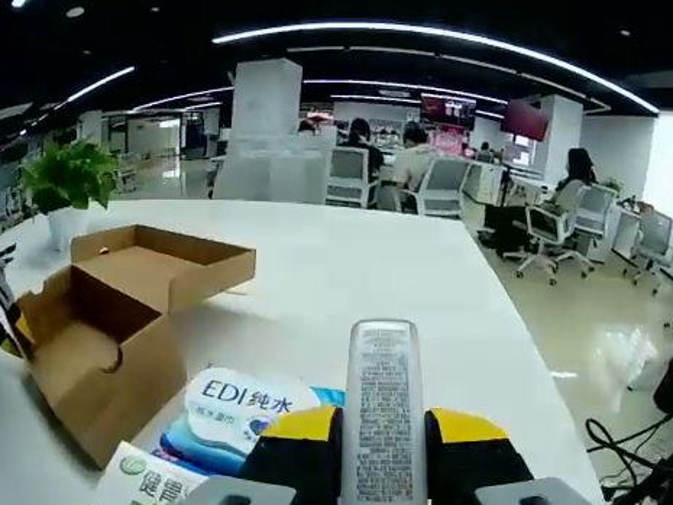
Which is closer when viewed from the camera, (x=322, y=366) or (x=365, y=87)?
(x=322, y=366)

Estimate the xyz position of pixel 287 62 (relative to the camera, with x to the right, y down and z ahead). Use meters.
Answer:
(-0.998, -3.518, 4.828)

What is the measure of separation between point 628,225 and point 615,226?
1.488 ft

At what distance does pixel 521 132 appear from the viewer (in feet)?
8.441

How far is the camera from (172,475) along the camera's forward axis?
122 mm

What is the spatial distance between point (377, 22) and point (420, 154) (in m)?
2.235

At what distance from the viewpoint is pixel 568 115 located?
4.098 m

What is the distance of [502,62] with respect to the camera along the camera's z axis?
3721mm

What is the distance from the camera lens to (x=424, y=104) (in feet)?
9.923

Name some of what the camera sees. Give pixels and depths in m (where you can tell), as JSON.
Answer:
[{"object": "blue-and-white soft pack", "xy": [236, 404], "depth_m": 0.198}, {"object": "green-and-white packet", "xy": [146, 484]}, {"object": "white table", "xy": [363, 282], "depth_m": 0.529}, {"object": "cardboard box", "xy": [117, 320], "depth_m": 0.321}, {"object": "tube", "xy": [384, 427], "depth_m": 0.090}]

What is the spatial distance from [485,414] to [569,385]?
1.475m

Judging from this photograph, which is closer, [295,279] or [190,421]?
[190,421]

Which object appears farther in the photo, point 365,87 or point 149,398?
point 365,87

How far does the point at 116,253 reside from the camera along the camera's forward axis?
0.427 meters

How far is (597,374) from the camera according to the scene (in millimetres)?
1181

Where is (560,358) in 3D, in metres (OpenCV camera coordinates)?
(1.305, 0.609, 1.353)

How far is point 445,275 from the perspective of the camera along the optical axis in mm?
568
